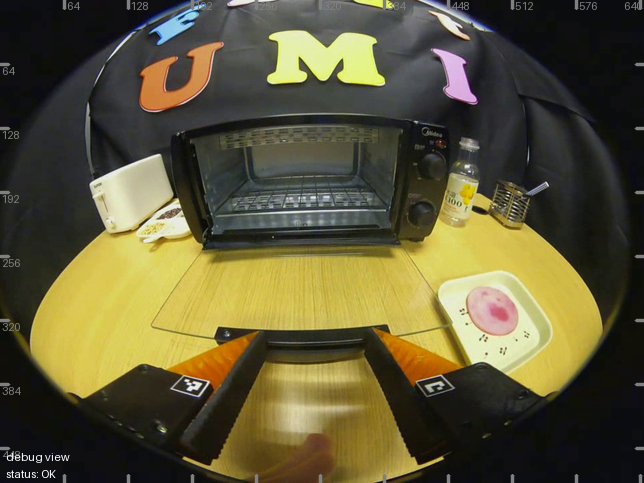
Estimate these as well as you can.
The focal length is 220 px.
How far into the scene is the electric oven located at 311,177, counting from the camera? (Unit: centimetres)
about 40.3 cm
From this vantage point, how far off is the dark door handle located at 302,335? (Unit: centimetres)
about 14.2 cm
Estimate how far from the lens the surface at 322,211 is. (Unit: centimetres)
about 29.6 cm
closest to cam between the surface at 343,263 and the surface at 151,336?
the surface at 151,336
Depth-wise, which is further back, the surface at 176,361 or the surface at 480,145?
the surface at 480,145
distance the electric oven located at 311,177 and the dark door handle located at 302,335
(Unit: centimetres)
about 34.1 cm
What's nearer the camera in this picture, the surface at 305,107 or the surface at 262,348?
the surface at 262,348
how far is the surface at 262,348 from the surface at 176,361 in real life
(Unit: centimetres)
about 9.7 cm
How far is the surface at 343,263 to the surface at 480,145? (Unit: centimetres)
about 73.3 cm
